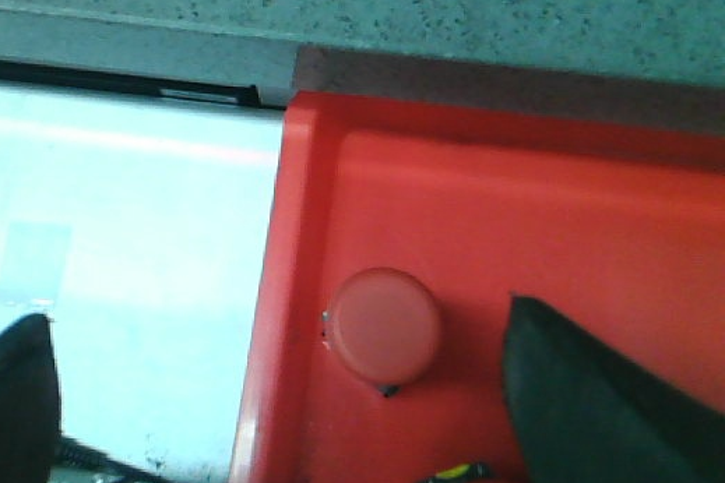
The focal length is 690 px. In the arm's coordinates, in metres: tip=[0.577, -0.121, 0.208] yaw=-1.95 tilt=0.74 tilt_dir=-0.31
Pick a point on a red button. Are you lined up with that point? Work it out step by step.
Red button: at (382, 330)
Where the gripper would land if it went straight down: (321, 412)
Offset right in the image ≈ 0.022 m
Offset up in the image ≈ 0.022 m
Image right, in the arm's axes = (cos(yaw), sin(yaw)) = (cos(-1.95), sin(-1.95)) = (-0.370, -0.929)
Image up, in the arm's axes = (-sin(yaw), cos(yaw)) = (0.929, -0.370)
Move = offset right × image right + offset up × image up = 0.022 × (-0.370, -0.929) + 0.022 × (0.929, -0.370) = (0.012, -0.029) m
Target = tip + move = (0.577, -0.121) + (0.012, -0.029) = (0.589, -0.150) m
Distance to move = √(0.012² + (-0.029)²) = 0.031 m
Lined up (within 0.02 m)? 0.031 ≥ 0.02, so no
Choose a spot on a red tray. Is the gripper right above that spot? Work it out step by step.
Red tray: at (592, 218)
Where the gripper would land if it went straight down: (321, 412)
Offset right in the image ≈ 0.123 m
Offset up in the image ≈ 0.078 m
Image right, in the arm's axes = (cos(yaw), sin(yaw)) = (cos(-1.95), sin(-1.95)) = (-0.370, -0.929)
Image up, in the arm's axes = (-sin(yaw), cos(yaw)) = (0.929, -0.370)
Move = offset right × image right + offset up × image up = 0.123 × (-0.370, -0.929) + 0.078 × (0.929, -0.370) = (0.027, -0.143) m
Target = tip + move = (0.577, -0.121) + (0.027, -0.143) = (0.604, -0.264) m
Distance to move = √(0.027² + (-0.143)²) = 0.146 m
Lined up (within 0.02 m)? 0.146 ≥ 0.02, so no
